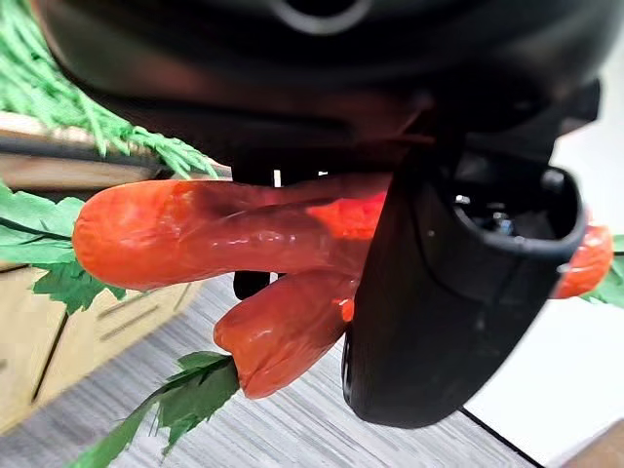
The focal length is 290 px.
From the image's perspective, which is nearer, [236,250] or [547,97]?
[547,97]

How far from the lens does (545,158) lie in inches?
2.06

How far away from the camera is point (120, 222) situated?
0.250 ft

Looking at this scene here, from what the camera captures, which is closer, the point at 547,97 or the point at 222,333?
the point at 547,97

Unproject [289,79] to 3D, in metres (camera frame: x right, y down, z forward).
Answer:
(-0.006, -0.025, 0.045)

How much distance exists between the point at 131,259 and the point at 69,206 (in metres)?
0.05

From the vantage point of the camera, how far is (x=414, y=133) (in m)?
0.05

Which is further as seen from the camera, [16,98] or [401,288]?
[16,98]

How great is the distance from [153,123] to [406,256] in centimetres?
5.7

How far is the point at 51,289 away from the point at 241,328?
8.2 cm

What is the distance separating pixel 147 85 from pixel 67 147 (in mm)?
321

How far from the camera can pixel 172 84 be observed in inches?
1.87

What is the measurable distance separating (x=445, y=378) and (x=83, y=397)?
98.7 cm

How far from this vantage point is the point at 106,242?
2.95 inches

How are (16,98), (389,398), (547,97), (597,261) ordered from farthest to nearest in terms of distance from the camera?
1. (16,98)
2. (597,261)
3. (389,398)
4. (547,97)

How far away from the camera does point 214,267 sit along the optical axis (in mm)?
82

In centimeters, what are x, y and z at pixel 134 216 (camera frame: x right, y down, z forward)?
(-5.1, -0.7, 7.7)

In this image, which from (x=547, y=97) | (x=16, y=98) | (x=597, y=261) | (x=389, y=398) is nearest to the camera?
(x=547, y=97)

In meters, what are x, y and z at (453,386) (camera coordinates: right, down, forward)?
(0.028, 0.032, 0.067)

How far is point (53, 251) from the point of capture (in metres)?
0.10

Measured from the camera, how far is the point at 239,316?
3.49 inches

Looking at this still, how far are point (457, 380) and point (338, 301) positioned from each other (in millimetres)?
37

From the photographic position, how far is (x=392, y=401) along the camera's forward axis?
2.97 inches
